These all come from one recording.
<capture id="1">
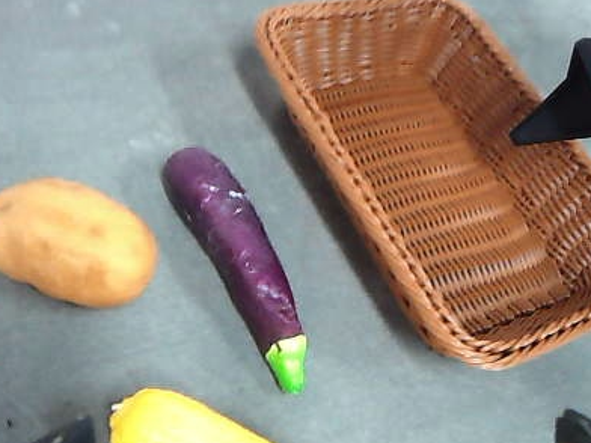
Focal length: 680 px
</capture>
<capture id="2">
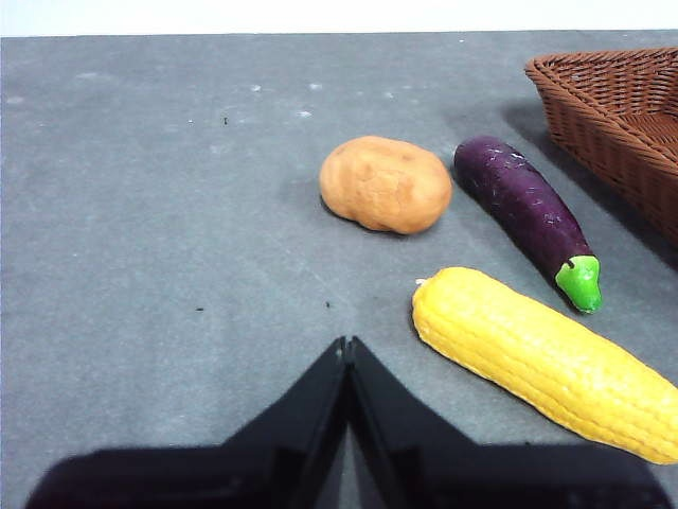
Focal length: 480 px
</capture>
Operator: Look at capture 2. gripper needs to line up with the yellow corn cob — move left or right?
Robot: Right
